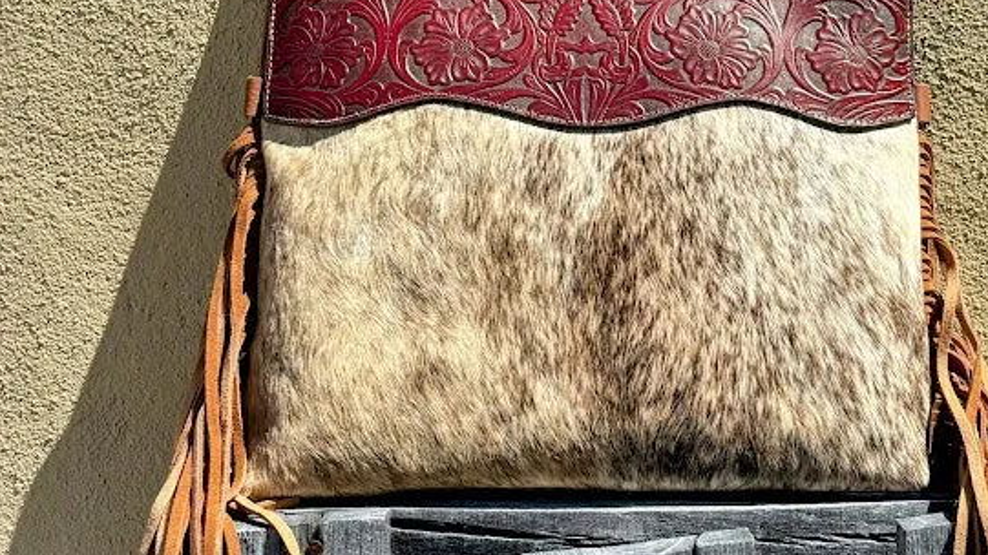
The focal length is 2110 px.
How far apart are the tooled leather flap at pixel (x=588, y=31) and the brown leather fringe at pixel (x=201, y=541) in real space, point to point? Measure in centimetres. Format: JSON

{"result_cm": 30.5}

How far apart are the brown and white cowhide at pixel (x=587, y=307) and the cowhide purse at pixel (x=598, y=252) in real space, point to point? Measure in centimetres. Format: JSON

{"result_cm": 2.7}

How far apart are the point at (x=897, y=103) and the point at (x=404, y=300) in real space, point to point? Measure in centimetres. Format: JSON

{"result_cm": 26.0}

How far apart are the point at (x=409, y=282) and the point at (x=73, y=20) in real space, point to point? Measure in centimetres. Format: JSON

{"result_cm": 28.1}

